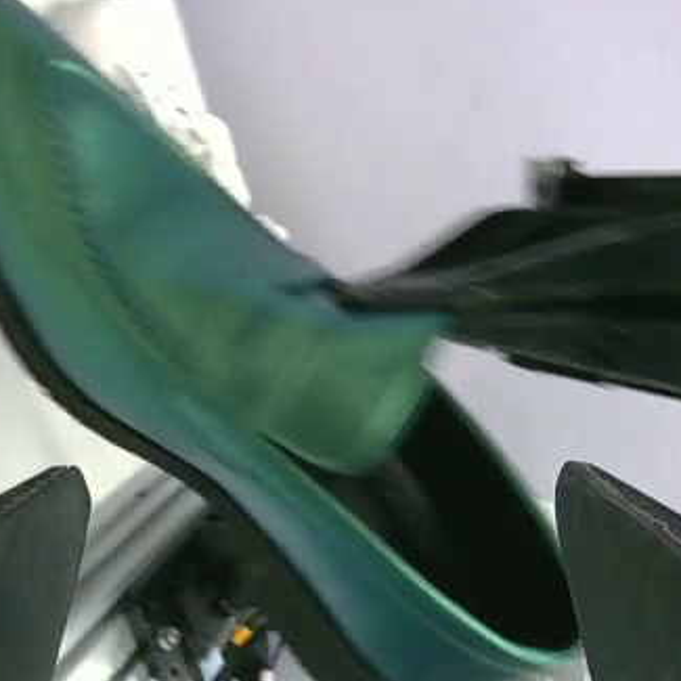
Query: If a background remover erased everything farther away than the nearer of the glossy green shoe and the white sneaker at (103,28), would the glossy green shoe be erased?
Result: no
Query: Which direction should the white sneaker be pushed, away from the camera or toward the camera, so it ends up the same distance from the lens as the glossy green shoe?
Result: toward the camera
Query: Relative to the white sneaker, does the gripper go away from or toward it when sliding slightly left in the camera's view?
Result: toward
